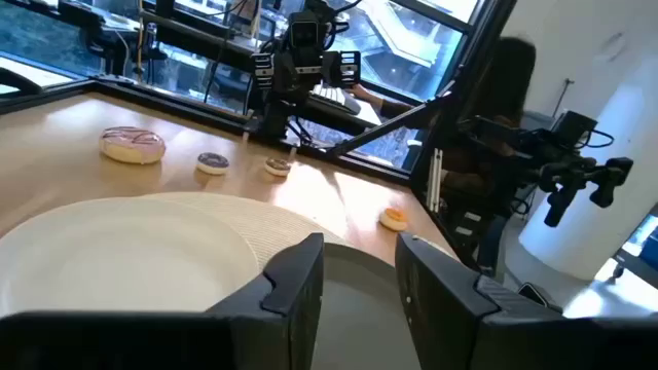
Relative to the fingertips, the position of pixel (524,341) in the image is lower.
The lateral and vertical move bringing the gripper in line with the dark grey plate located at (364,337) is 1.9 cm to the right and 17.9 cm down.
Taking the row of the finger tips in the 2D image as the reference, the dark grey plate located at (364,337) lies below it.
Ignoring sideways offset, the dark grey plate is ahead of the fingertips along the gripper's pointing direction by 14.6 cm.
